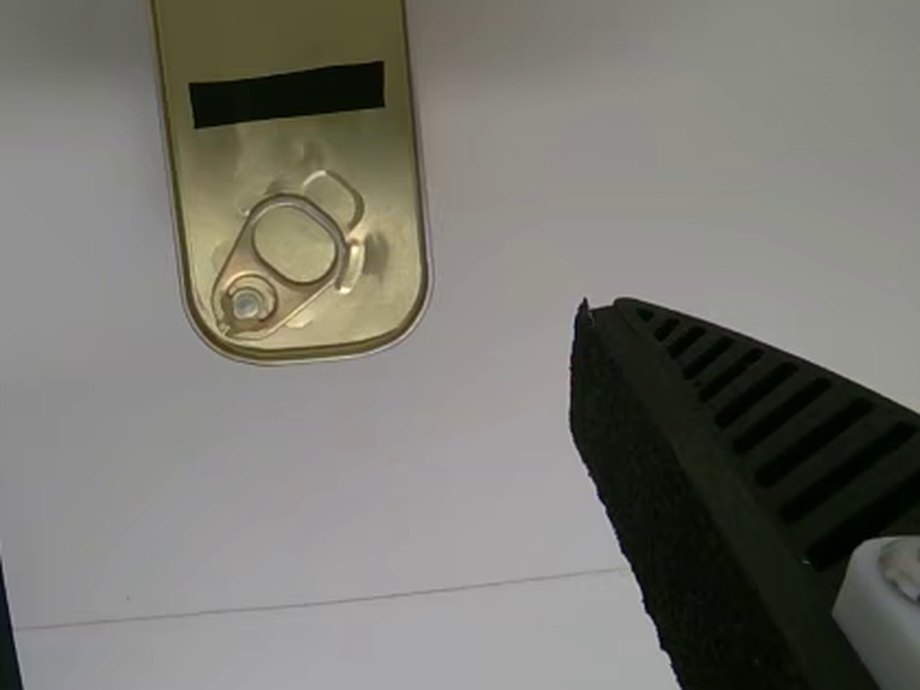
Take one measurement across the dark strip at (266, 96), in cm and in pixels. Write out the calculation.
True size ≈ 4.2 cm
Endpoints: (193, 105), (382, 84)
Apparent size = √((382 - 193)² + (105 - 84)²) = 190 px
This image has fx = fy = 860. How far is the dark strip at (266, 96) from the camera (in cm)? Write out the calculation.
Depth = focal length × true size / apparent size = 860 × 4.2 / 190 = 19.0 cm
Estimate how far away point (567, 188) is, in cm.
24.0
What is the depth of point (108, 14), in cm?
23.2
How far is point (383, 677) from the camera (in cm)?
25.9
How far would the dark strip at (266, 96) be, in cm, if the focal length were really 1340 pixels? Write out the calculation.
Depth = focal length × true size / apparent size = 1340 × 4.2 / 190 = 29.6 cm
